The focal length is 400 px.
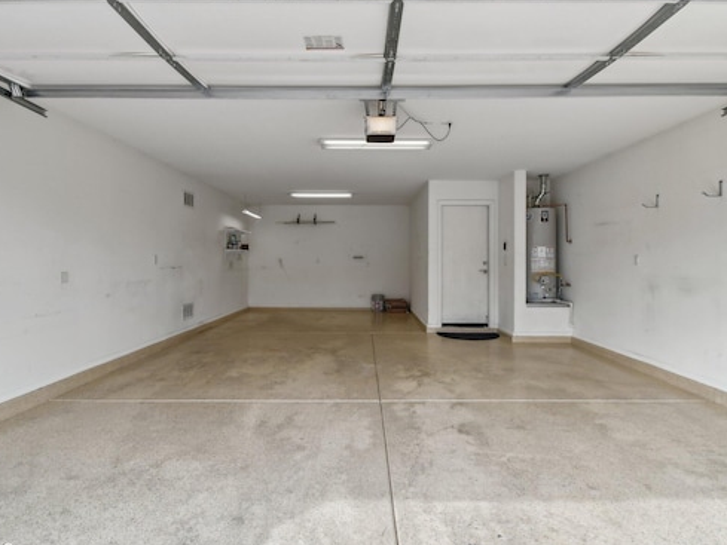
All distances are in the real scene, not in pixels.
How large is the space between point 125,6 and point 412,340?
16.7ft

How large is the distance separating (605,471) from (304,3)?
305cm

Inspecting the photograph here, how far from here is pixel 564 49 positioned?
2.38 m

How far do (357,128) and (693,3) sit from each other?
2.64 metres

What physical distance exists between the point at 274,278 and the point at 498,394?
7201 mm

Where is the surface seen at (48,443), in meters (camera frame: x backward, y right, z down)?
(-2.75, -2.07, 1.12)

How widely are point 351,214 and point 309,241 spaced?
122 cm

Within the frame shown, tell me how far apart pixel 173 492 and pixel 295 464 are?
643 millimetres

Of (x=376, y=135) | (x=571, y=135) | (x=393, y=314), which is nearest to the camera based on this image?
(x=376, y=135)

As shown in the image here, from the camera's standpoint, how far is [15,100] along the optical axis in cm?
311

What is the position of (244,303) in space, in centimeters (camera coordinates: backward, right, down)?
(-951, -277, 72)

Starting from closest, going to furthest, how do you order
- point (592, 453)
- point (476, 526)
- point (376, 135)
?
point (476, 526) < point (592, 453) < point (376, 135)

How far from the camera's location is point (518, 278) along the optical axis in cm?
582

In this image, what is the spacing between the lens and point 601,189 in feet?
16.6

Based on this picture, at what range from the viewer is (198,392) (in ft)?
12.3

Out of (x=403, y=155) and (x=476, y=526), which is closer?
(x=476, y=526)

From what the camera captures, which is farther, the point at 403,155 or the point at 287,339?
the point at 287,339

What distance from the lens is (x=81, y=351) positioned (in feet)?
13.2

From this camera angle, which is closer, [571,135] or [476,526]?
[476,526]

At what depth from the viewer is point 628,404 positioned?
3314 millimetres

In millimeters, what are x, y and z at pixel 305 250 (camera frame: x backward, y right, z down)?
(-9811, -1400, -566)

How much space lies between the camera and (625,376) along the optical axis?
4127 mm

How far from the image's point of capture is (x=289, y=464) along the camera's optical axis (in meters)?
2.42
